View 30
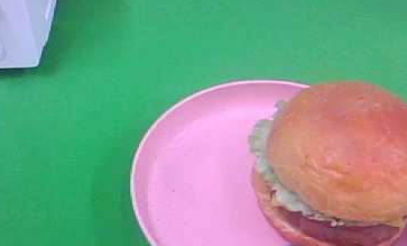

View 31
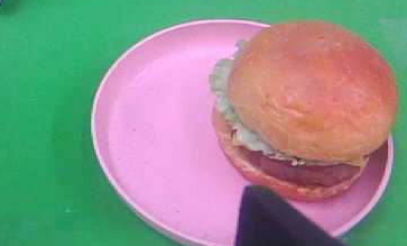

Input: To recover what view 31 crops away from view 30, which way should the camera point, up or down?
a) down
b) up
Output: b) up
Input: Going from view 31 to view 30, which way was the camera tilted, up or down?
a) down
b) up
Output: b) up
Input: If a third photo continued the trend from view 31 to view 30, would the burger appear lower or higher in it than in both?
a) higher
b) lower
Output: b) lower
